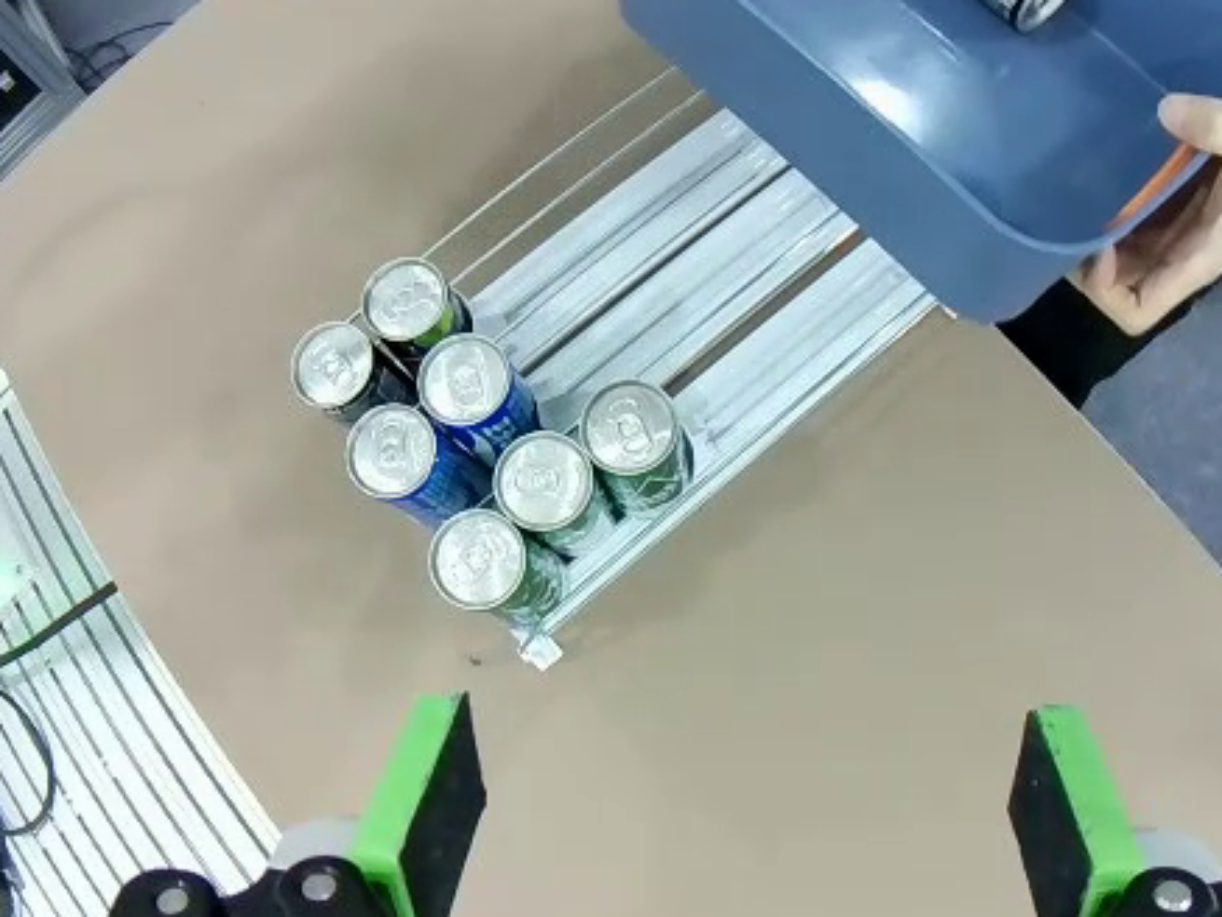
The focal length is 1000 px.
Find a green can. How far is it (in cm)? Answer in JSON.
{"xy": [636, 440], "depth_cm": 51.4}
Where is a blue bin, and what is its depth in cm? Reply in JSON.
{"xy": [991, 152], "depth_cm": 45.9}
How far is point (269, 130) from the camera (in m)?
0.725
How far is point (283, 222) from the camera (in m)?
0.705
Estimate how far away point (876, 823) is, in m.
0.601
